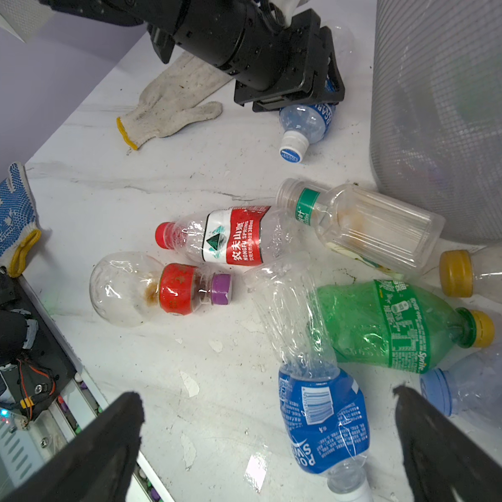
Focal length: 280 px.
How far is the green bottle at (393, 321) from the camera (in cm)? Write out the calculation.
Physical size ≈ 7.6 cm
Edge pixels: (387, 366), (399, 281)
Size in pixels = sqrt((399 - 387)^2 + (366 - 281)^2) = 86 px
Depth = focal length * physical size / size in pixels = 280 * 7.6 / 86 = 24.7 cm
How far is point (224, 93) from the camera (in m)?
0.44
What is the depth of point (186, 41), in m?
0.22
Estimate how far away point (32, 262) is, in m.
0.42
